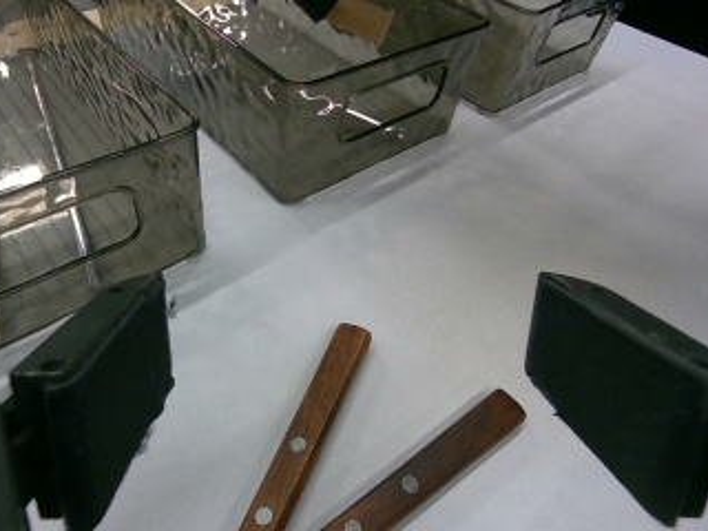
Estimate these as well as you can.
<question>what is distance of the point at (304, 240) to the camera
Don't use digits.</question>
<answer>twenty-six centimetres</answer>
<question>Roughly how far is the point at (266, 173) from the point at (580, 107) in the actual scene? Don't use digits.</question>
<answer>twenty-seven centimetres</answer>
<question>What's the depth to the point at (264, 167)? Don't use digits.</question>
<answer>twenty-seven centimetres</answer>
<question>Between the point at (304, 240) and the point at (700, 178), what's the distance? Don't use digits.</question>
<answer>twenty-nine centimetres</answer>
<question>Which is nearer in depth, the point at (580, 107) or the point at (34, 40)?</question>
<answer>the point at (34, 40)</answer>
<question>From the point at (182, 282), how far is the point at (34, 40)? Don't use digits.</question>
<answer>twenty-six centimetres</answer>
